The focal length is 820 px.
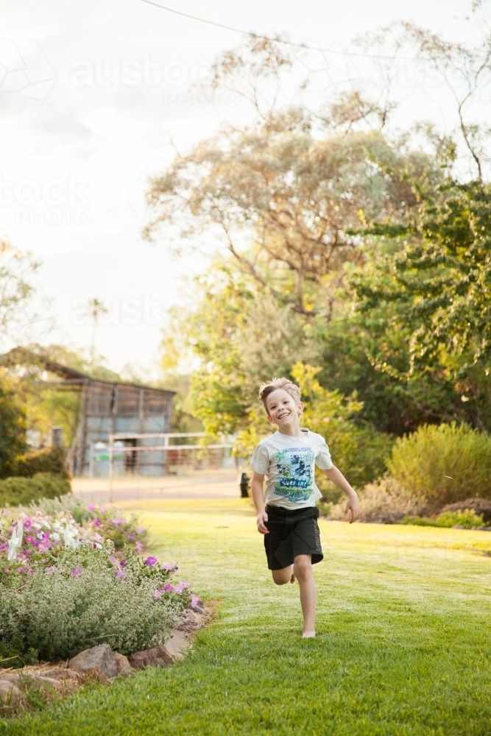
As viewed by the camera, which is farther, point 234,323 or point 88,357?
point 88,357

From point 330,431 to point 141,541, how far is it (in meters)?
7.44

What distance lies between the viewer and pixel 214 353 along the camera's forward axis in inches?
814

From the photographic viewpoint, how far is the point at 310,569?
4.98 meters

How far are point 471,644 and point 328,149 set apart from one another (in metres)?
19.1

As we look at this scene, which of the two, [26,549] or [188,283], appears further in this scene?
[188,283]

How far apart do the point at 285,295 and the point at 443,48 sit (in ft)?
29.4

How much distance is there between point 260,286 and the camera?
24500 mm

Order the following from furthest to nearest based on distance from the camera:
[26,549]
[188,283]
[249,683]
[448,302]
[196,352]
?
[188,283]
[196,352]
[448,302]
[26,549]
[249,683]

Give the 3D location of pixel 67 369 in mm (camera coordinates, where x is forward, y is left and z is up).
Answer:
(30953, 6749, -70)

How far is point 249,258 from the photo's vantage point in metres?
27.5

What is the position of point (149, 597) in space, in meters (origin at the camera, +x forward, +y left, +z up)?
(4.80, 0.56, -1.35)

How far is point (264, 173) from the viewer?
2320cm

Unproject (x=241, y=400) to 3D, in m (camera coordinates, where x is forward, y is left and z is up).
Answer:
(19.30, 0.09, -0.76)

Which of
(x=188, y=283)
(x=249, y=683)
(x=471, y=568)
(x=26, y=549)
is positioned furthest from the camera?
(x=188, y=283)

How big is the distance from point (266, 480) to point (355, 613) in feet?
3.96

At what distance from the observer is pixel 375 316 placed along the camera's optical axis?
725 inches

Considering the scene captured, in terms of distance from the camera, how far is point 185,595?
5.64 meters

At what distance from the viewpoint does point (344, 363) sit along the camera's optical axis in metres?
19.3

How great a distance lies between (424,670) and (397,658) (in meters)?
0.25

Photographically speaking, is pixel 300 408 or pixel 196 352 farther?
pixel 196 352

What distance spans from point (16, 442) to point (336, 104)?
1433 centimetres

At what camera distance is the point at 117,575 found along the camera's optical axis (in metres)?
5.30
